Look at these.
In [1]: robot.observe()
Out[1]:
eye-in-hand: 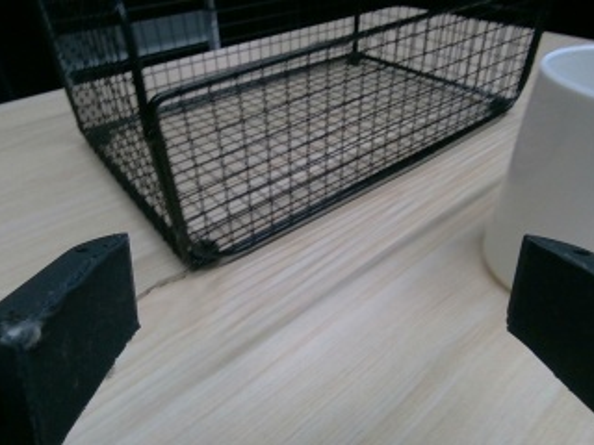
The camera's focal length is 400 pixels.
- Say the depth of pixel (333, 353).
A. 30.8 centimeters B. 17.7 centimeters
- B.
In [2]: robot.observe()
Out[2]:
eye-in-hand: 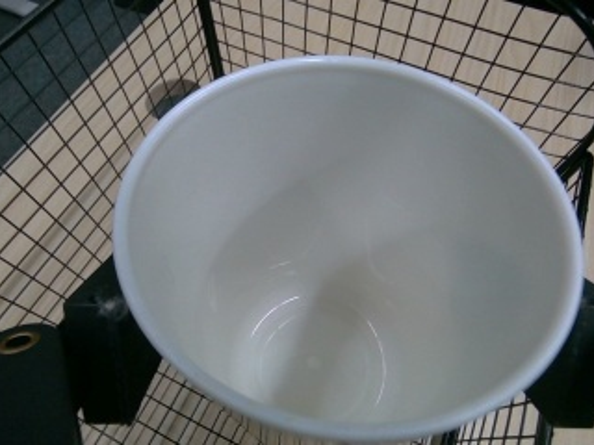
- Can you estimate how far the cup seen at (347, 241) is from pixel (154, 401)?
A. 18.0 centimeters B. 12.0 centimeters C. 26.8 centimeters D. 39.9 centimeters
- A.
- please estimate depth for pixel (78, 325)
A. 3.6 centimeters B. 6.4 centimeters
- B.
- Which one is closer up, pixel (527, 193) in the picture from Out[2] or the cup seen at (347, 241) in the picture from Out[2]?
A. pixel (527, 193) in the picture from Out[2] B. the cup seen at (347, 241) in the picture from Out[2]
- A.
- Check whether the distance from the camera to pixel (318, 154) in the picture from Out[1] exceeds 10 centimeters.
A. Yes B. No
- A.
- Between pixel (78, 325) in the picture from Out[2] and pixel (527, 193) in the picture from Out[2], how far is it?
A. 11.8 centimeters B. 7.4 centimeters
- B.
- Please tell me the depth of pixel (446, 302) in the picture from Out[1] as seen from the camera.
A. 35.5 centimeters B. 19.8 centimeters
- B.
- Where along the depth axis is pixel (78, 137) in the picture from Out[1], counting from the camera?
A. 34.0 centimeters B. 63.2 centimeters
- A.
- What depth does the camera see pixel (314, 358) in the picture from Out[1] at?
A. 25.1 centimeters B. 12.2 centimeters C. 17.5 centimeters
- C.
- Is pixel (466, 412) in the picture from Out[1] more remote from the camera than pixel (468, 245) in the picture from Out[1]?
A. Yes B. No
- B.
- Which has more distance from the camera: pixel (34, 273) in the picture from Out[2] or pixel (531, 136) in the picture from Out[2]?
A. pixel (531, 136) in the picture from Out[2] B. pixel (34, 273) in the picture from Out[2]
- A.
